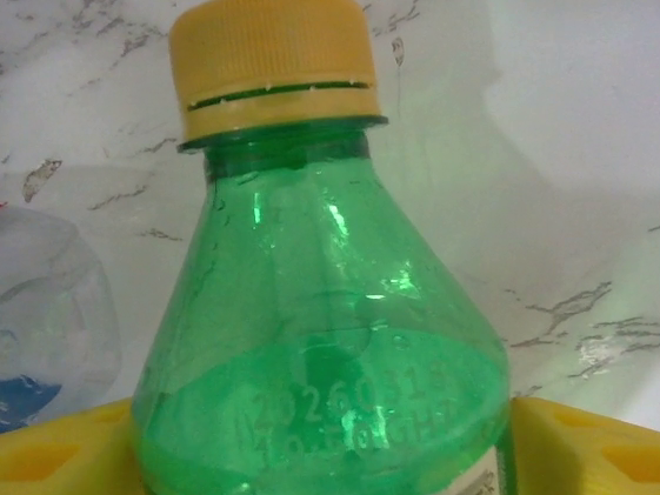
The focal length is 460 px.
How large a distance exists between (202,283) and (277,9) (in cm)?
3.7

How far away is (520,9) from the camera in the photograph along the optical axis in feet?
0.30

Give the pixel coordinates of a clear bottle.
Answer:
[27, 332]

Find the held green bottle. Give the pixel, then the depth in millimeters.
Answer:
[327, 355], 56 millimeters

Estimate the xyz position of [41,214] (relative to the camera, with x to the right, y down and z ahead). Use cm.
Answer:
(-7.2, -0.8, 11.6)

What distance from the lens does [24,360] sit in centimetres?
11.0

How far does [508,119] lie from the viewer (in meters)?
0.10

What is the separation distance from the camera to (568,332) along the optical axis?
103mm

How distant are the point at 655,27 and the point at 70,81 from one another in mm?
127

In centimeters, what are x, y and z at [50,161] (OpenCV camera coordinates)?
(-6.8, -2.1, 11.3)

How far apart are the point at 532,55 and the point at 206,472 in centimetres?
9.4

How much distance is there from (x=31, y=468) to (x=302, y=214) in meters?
0.06

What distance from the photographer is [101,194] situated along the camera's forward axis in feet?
0.37

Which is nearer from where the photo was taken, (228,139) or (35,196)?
(228,139)

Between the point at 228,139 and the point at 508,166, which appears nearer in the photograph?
the point at 228,139

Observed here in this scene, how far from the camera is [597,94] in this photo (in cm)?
9.2

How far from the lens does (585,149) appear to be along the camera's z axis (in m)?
0.10

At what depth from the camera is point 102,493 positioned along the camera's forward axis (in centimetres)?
6.8

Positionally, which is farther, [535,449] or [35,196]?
[35,196]
